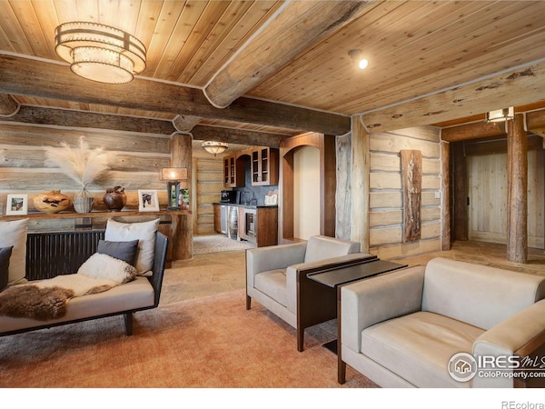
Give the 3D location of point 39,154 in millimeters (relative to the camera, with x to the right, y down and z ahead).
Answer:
(-3461, -736, 4111)

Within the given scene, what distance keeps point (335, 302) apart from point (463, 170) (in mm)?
6291

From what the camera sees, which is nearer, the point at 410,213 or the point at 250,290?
the point at 250,290

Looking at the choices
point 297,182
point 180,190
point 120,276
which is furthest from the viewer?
point 297,182

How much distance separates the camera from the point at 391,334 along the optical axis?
1.58 meters

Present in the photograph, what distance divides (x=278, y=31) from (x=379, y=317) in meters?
1.97

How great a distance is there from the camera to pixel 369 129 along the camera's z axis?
173 inches

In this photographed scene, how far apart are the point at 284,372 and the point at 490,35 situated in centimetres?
299

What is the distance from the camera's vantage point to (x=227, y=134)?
17.9ft

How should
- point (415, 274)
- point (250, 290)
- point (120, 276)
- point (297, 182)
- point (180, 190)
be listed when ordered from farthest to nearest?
1. point (297, 182)
2. point (180, 190)
3. point (250, 290)
4. point (120, 276)
5. point (415, 274)

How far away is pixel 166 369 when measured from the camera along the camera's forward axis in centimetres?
191

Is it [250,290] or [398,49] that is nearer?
[398,49]

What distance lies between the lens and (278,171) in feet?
21.1

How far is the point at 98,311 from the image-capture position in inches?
85.1

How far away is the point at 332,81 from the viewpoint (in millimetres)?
3104

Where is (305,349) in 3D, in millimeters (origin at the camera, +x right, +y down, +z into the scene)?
(257, 1123, 2174)

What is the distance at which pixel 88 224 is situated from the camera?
4.20 m

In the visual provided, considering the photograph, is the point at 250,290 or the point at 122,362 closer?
the point at 122,362

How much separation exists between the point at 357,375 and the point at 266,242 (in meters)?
4.57

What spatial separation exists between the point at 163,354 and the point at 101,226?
3199mm

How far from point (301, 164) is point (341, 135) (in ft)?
5.51

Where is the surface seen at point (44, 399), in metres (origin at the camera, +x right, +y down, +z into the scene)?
(-1.28, 1.10, 1.56)

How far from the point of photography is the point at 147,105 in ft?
9.67
